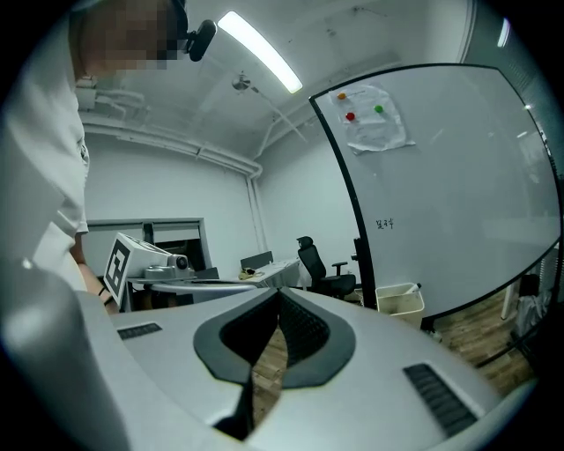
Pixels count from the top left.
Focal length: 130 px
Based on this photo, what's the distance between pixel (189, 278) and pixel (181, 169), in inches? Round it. 98 inches
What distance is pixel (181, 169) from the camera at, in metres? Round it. 1.84 metres
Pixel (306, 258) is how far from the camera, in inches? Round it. 71 inches
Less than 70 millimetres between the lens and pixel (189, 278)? no
